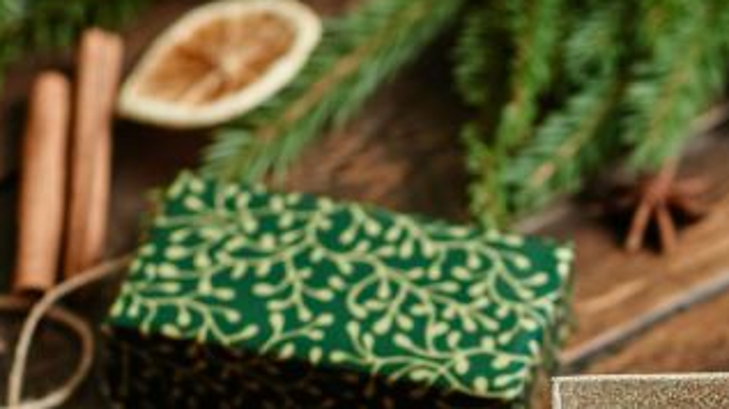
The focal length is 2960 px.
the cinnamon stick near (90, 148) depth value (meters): 1.03
